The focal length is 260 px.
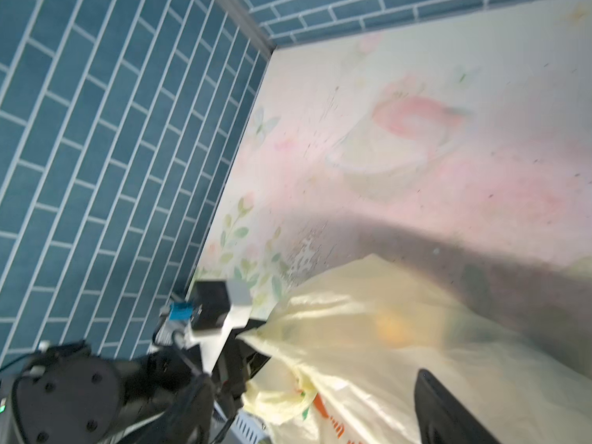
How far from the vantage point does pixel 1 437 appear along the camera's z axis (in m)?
0.17

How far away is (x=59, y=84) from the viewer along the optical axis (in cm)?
51.8

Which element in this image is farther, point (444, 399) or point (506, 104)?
point (506, 104)

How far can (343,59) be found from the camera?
0.62 meters

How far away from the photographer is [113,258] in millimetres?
642

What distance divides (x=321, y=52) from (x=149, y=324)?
0.81 metres

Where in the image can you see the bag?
(374,355)

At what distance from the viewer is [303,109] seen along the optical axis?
654 millimetres

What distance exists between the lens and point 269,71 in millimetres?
769

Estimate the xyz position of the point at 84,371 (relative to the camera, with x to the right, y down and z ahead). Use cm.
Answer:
(-14.5, 9.7, 18.5)

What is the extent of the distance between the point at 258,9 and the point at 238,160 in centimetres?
36.3

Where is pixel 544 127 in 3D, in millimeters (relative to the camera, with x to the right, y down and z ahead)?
(356, -127, 364)

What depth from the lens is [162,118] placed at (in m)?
0.66

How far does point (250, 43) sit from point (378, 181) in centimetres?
58.2

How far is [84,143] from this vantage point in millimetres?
560

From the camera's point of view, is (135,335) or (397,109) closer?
(397,109)

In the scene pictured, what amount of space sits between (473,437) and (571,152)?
453 mm

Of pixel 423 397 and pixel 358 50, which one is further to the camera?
pixel 358 50
